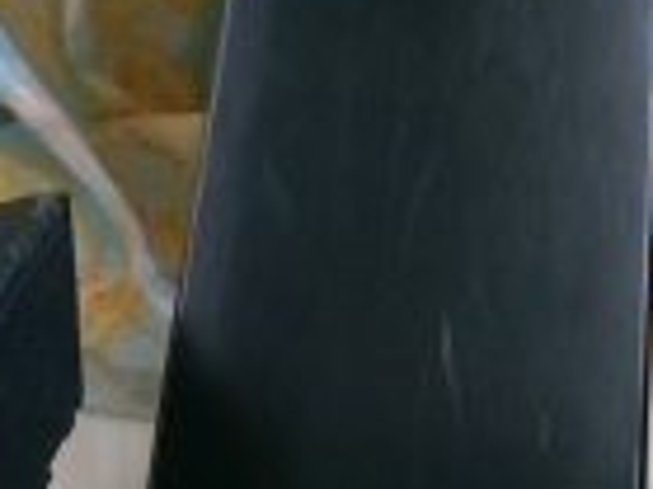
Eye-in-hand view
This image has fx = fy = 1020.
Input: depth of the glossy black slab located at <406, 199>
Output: It's about 9.5 cm away.
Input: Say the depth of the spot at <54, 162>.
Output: Somewhere near 21.9 cm.
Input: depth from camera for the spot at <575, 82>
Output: That's 9.6 cm.
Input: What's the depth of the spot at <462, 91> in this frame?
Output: About 9.6 cm from the camera.
